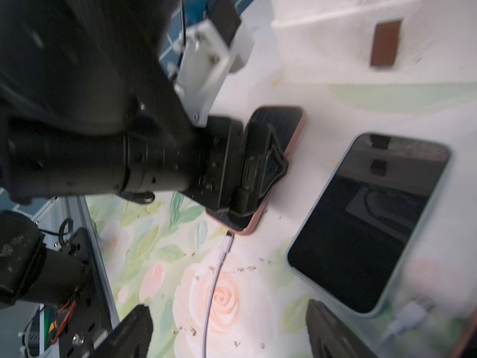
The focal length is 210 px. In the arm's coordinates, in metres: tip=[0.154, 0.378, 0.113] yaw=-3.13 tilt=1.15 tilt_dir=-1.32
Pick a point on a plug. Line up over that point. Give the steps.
Plug: pixel (227, 247)
Spot straight below the gripper: (283, 331)
Gap right in the picture: about -0.049 m
Gap up in the picture: about 0.074 m
Picture right, in the arm's axes = (cos(yaw), sin(yaw)) = (cos(-3.13), sin(-3.13)) = (-1.000, -0.012)
Picture up, in the arm's axes = (-sin(yaw), cos(yaw)) = (0.012, -1.000)
Move = gap right * picture right + gap up * picture up = -0.049 * (-1.000, -0.012) + 0.074 * (0.012, -1.000) = (0.050, -0.073) m
Target = tip + move = (0.154, 0.378) + (0.050, -0.073) = (0.204, 0.305) m
Distance to move = sqrt(0.050^2 + (-0.073)^2) = 0.088 m
Lined up to begin with (within 0.02 m)? 0.088 >= 0.02, so no
